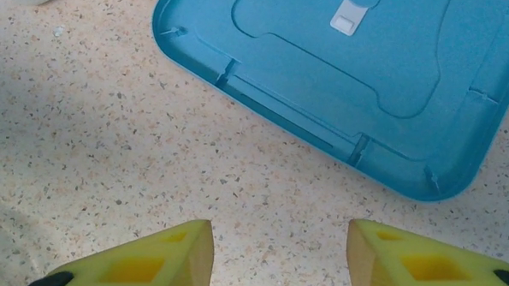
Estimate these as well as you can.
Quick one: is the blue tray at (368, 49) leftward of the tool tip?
No.
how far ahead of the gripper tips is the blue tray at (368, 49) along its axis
16.9 centimeters.
